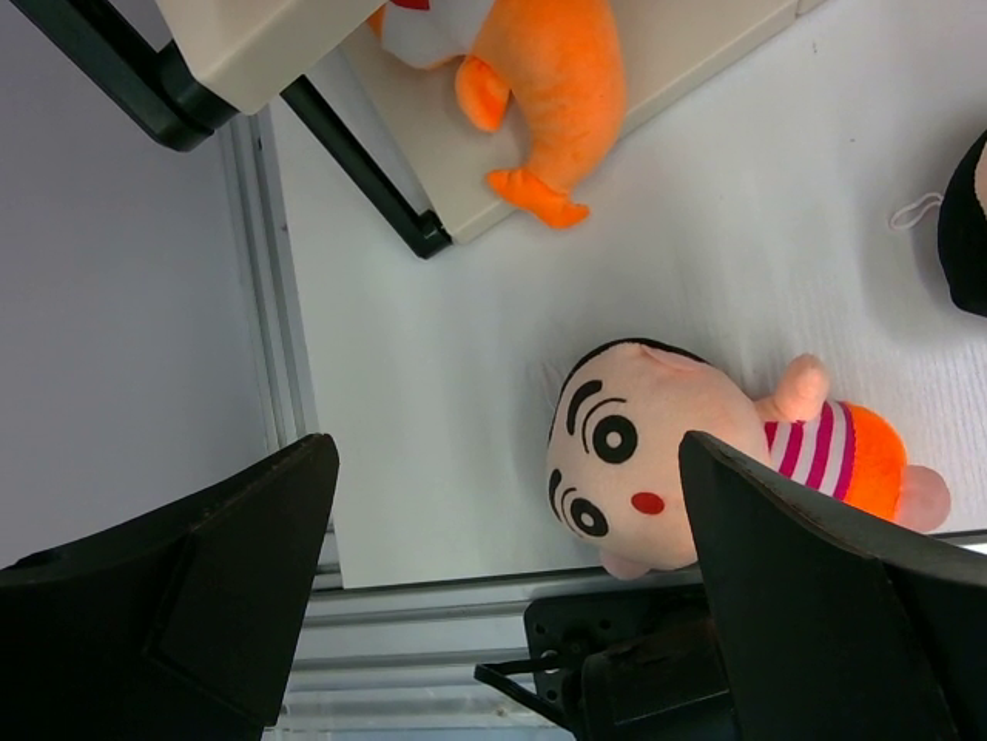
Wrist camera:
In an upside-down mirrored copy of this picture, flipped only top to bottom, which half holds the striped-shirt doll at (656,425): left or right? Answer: Right
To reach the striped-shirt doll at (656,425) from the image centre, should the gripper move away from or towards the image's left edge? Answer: Away from
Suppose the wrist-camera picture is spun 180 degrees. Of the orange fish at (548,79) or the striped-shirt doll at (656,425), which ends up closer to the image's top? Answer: The striped-shirt doll
